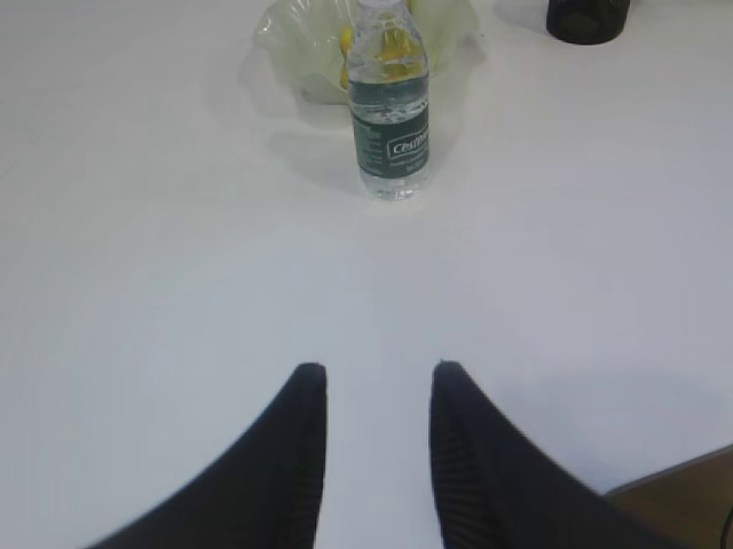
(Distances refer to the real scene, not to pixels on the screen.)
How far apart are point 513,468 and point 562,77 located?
0.494 metres

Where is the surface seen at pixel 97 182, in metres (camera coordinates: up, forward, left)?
(0.063, 0.490, 0.232)

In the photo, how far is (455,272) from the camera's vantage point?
0.389 metres

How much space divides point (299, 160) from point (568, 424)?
0.956ft

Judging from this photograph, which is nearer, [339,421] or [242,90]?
[339,421]

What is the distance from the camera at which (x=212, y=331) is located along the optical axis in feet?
1.252

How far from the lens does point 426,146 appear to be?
0.406m

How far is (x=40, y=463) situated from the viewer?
0.337m

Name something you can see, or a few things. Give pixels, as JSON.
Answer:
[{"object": "clear water bottle", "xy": [389, 109]}]

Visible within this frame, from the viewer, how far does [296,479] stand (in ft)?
0.278

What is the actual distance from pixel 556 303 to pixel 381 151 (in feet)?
0.504

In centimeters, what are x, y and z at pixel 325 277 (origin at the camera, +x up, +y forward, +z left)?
(-1.5, 39.8, 2.9)

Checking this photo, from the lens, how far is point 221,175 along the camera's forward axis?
479 mm

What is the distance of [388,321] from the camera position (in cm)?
37.0

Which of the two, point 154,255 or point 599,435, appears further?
point 154,255

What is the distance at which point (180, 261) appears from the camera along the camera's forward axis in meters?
0.422

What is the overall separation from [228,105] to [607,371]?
0.400m

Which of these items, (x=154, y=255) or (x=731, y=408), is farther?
(x=154, y=255)
